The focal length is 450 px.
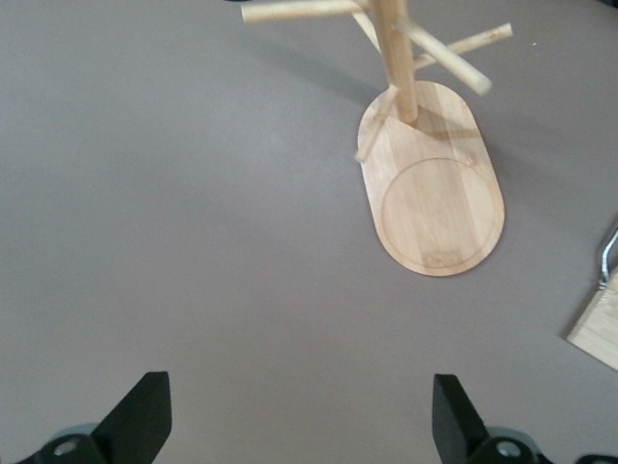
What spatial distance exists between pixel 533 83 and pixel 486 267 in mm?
206

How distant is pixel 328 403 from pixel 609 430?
0.29 metres

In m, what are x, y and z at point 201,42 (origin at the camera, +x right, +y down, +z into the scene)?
(-0.137, -0.244, 0.576)

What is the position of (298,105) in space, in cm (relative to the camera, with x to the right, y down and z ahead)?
(-1.2, -15.2, 53.7)

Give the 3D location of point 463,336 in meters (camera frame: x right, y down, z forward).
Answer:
(0.167, 0.113, 0.474)

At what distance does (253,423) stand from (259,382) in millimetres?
48

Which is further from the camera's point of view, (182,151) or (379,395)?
(182,151)

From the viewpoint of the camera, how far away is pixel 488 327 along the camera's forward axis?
467 millimetres

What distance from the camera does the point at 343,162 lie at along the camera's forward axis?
519 millimetres

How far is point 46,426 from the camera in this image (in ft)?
1.99

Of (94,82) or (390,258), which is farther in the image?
(94,82)

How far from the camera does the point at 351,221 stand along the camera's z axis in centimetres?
51.2

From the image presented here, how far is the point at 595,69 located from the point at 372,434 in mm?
461

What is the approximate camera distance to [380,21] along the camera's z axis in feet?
0.91

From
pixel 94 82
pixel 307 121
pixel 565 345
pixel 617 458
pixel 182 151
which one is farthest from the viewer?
pixel 94 82

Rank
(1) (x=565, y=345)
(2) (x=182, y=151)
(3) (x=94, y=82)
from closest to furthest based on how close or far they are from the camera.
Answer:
(1) (x=565, y=345) < (2) (x=182, y=151) < (3) (x=94, y=82)

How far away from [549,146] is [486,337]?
0.704 feet

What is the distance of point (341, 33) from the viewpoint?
529 millimetres

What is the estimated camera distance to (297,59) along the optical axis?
54.1 centimetres

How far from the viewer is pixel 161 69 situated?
0.59 meters

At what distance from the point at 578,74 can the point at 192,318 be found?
0.52 meters

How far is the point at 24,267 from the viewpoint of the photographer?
0.63 m

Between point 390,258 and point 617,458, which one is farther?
point 390,258
